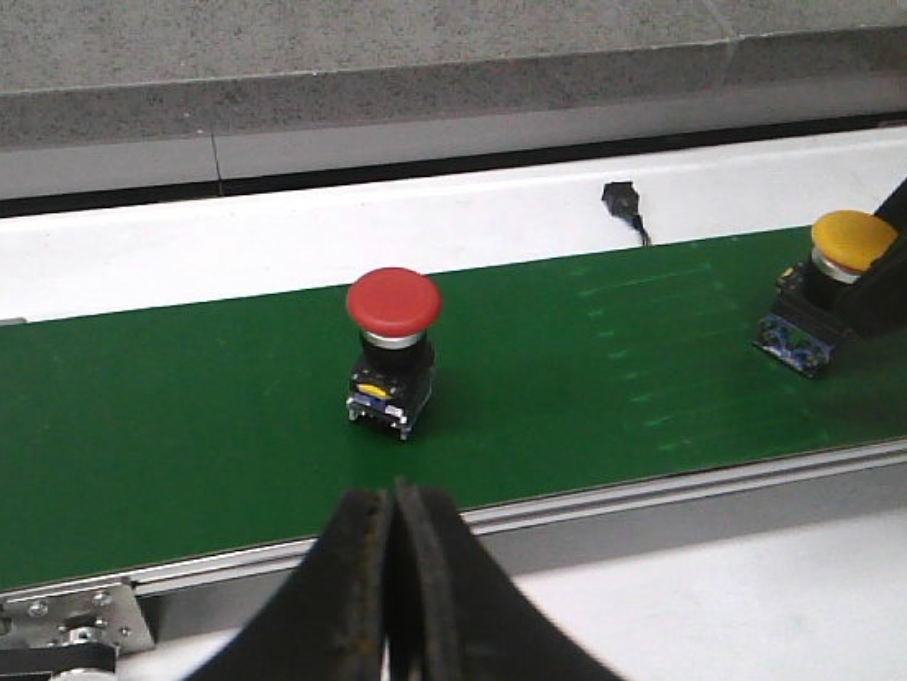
Relative to the camera, the long green belt sits at a depth of three hundred sixty-four millimetres.
The depth at the red button is three hundred seventeen millimetres.
To grasp the red button, the gripper must open about thirty-seven millimetres.
